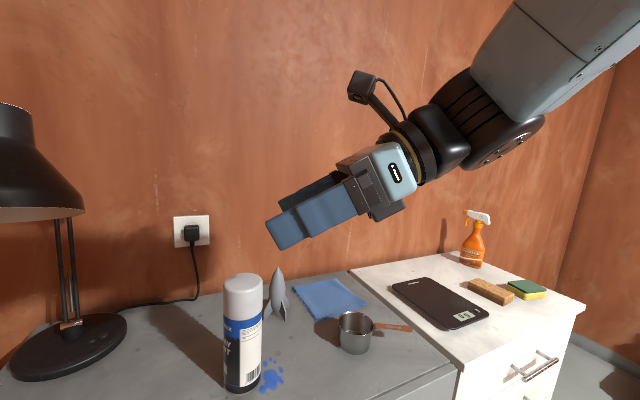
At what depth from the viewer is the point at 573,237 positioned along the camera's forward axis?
1726 millimetres

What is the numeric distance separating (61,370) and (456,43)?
55.21 inches

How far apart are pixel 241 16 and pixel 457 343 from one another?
0.943m

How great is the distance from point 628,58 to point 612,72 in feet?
0.283

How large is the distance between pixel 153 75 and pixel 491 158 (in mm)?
677

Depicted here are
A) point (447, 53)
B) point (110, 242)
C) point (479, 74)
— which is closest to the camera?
point (479, 74)

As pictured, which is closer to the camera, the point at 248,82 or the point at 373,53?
the point at 248,82

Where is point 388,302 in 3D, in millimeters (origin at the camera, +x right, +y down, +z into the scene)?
(201, 301, 737)

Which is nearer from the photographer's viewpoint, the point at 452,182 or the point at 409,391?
the point at 409,391

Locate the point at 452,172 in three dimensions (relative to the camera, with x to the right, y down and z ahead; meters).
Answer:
(0.569, -0.118, 1.079)

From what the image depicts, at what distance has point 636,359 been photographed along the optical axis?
1.491 meters

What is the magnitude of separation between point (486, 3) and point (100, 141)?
1.349 m

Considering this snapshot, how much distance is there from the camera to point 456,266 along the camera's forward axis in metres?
1.010

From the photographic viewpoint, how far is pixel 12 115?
0.276 meters

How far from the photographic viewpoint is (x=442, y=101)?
250 mm

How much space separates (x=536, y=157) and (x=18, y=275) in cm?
202.1

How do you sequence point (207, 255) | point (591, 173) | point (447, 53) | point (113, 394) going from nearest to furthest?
point (113, 394) < point (207, 255) < point (447, 53) < point (591, 173)

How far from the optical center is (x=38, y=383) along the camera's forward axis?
0.430 m

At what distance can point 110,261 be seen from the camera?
1.984ft

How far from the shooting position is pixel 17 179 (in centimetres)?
24.8

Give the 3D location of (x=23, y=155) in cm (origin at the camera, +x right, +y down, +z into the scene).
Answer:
(-31.7, -4.8, 26.9)

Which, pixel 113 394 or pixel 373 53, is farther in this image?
pixel 373 53

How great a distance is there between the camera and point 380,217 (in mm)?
257
